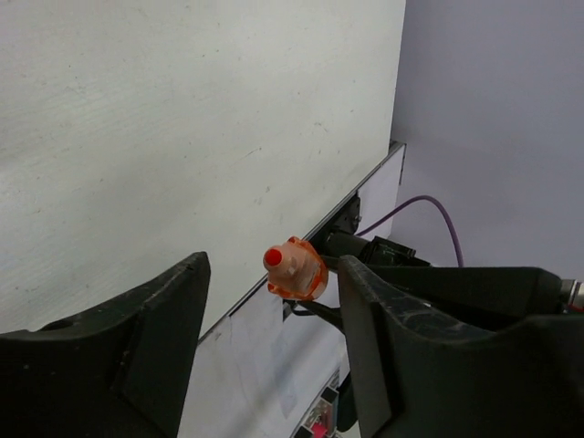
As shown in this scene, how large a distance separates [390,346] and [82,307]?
9.00 inches

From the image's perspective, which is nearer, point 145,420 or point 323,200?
point 145,420

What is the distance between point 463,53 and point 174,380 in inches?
24.14

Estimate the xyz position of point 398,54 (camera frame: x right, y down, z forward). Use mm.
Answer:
(169, -251, 531)

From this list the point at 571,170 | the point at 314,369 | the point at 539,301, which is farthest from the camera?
the point at 314,369

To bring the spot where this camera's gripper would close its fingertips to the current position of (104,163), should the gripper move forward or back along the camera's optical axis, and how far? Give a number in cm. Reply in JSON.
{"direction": "forward", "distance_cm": 6.7}

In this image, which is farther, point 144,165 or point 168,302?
point 144,165

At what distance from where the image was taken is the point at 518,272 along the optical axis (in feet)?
0.457

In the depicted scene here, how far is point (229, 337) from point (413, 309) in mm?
343

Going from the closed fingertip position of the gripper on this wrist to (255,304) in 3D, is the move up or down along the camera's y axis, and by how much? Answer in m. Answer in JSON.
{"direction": "down", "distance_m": 0.079}

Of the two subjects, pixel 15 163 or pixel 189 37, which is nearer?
pixel 15 163

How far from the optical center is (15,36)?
0.162 m

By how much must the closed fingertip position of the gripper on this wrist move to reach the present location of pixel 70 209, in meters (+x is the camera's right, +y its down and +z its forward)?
(-0.120, -0.024, 0.059)

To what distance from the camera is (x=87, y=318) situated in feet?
0.265

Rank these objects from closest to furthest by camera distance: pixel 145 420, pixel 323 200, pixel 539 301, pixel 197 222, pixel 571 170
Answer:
1. pixel 145 420
2. pixel 539 301
3. pixel 197 222
4. pixel 323 200
5. pixel 571 170

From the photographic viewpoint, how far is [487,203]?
648 mm

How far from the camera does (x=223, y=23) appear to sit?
253mm

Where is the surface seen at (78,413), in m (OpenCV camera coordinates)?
(-0.036, 0.034, 0.062)

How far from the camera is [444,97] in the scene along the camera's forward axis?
1.939 feet

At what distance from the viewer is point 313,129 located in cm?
40.4

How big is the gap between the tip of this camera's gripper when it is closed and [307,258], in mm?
18

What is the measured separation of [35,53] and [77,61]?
19mm

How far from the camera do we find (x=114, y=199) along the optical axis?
0.752ft

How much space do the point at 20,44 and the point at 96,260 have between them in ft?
0.418

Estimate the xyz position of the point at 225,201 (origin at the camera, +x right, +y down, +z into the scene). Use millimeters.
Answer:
(-53, -19, 321)

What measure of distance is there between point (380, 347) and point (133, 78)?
0.209 meters

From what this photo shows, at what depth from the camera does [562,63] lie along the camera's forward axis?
48.2 cm
